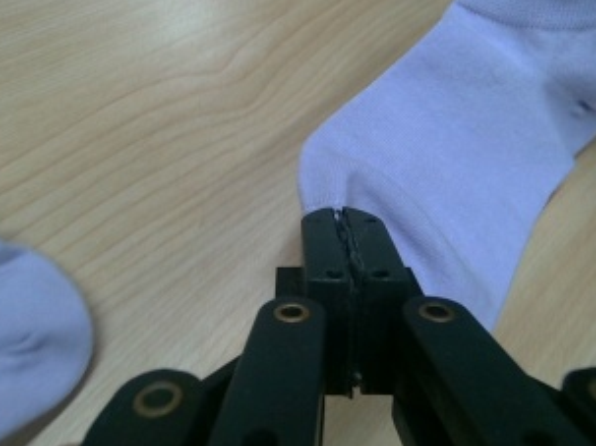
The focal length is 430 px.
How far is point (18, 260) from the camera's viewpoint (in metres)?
0.143

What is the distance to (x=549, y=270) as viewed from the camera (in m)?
0.172

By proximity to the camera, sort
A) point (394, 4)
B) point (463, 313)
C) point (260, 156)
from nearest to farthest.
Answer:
point (463, 313), point (260, 156), point (394, 4)

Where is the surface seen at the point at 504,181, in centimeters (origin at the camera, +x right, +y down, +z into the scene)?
(8.2, -1.6, 17.0)

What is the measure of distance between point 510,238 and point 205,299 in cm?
11.4

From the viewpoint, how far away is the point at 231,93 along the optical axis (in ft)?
0.641

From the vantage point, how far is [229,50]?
0.682ft

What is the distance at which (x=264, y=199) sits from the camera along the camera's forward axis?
17.1 cm

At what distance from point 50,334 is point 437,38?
17.7 cm

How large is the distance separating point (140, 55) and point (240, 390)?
18.8cm

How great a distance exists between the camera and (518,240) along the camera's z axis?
6.37 inches

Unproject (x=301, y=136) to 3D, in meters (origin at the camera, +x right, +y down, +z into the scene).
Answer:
(0.002, -0.038, 0.188)

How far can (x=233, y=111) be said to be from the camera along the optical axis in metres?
0.191

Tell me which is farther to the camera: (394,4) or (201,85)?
(394,4)

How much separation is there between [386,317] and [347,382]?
0.59 inches

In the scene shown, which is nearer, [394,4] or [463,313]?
[463,313]

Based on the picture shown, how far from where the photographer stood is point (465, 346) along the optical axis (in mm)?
64
